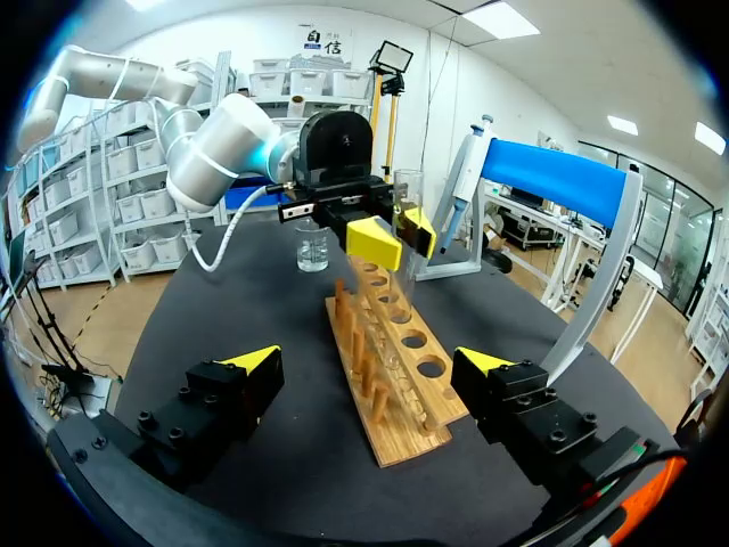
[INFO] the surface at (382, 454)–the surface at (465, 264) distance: 0.409 metres
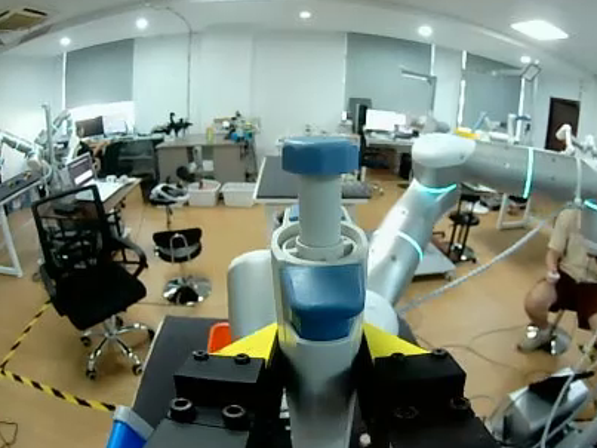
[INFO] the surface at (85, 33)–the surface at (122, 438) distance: 5.255 metres
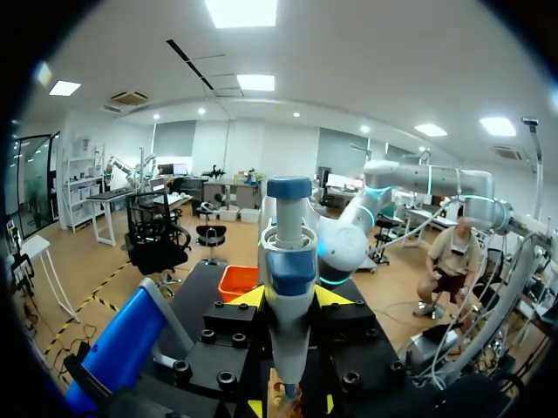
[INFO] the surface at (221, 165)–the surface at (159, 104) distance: 2.608 metres
